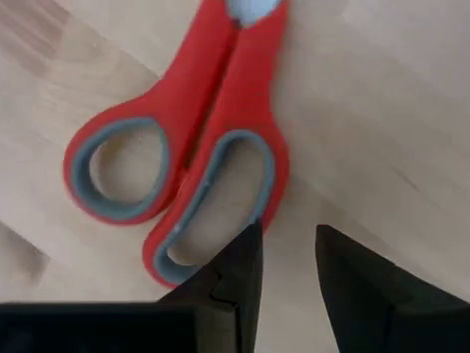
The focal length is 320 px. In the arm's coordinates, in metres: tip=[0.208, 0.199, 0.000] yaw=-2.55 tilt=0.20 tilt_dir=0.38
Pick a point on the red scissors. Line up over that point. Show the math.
Red scissors: at (212, 89)
Spot straight below the gripper: (292, 217)
Error right in the image ≈ -0.026 m
Error up in the image ≈ 0.047 m
Image right, in the arm's axes = (cos(yaw), sin(yaw)) = (cos(-2.55), sin(-2.55)) = (-0.830, -0.558)
Image up, in the arm's axes = (-sin(yaw), cos(yaw)) = (0.558, -0.830)
Move = error right × image right + error up × image up = -0.026 × (-0.830, -0.558) + 0.047 × (0.558, -0.830) = (0.048, -0.025) m
New position = tip + move = (0.208, 0.199) + (0.048, -0.025) = (0.256, 0.174) m
Length of the move = √(0.048² + (-0.025)²) = 0.054 m
Lined up before the move (within 0.02 m)? 0.054 ≥ 0.02, so no
